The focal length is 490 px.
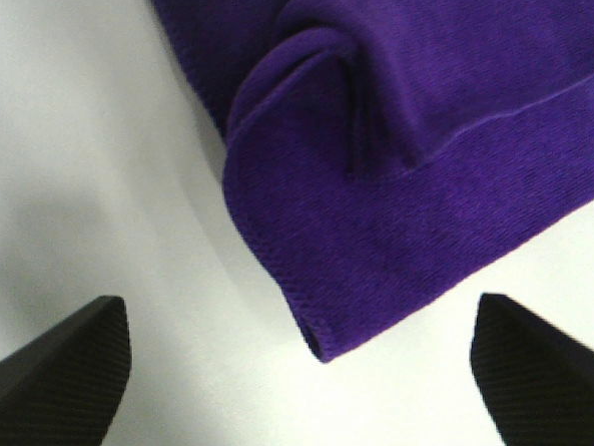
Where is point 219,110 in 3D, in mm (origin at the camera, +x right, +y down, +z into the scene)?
(-25, -36, 157)

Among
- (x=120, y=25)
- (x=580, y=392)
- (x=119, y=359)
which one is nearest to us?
(x=580, y=392)

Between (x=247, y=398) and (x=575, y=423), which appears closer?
(x=575, y=423)

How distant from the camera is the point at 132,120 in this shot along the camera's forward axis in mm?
158

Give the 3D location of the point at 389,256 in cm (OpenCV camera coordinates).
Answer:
(3.3, 1.2, 17.5)

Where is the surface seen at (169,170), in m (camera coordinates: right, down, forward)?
(-0.042, -0.017, 0.163)

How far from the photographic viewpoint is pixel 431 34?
6.51 inches

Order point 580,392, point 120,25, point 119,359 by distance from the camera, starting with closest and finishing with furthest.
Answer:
point 580,392 < point 119,359 < point 120,25

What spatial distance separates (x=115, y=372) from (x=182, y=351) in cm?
6.0

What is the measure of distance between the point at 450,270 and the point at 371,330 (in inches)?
1.52

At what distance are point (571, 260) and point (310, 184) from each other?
0.405ft

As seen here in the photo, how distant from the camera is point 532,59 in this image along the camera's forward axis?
0.18 metres

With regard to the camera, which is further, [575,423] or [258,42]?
[258,42]

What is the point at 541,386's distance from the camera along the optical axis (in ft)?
0.31

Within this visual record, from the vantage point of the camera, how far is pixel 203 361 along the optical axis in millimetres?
175

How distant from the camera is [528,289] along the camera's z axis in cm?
20.6

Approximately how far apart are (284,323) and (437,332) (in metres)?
0.06

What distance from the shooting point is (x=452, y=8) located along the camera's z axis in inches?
6.64

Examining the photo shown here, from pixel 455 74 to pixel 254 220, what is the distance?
8.5 centimetres

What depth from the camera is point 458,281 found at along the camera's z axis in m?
0.18

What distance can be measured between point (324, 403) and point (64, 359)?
0.391ft

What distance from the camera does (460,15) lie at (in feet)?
0.56

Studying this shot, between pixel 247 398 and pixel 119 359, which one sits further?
pixel 247 398
